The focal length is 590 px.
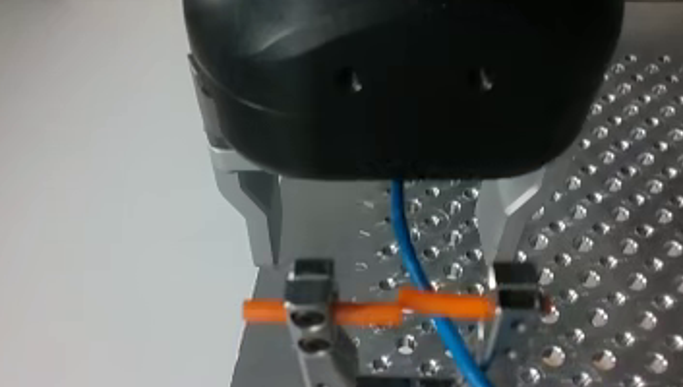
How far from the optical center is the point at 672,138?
325 millimetres

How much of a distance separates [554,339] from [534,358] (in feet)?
0.043

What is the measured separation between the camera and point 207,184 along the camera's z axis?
0.365 m

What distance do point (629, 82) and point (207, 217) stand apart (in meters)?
0.264

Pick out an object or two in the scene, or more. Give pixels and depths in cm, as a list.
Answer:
- thin orange bar (358, 312): 7.6 cm

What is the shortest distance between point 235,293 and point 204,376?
0.160 ft

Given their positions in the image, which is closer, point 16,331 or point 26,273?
point 16,331

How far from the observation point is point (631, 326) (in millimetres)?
249

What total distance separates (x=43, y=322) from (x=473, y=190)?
232mm

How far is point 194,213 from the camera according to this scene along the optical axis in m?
0.348

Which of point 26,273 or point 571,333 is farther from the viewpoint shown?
point 26,273

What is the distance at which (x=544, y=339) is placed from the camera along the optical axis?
0.811 feet

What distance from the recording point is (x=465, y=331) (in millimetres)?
251

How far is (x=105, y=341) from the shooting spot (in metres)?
0.288

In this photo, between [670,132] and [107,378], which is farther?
[670,132]

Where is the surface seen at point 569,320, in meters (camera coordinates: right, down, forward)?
(0.099, 0.055, 0.252)

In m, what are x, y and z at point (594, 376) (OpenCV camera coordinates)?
(0.102, 0.074, 0.235)

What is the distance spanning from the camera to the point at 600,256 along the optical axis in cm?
27.4
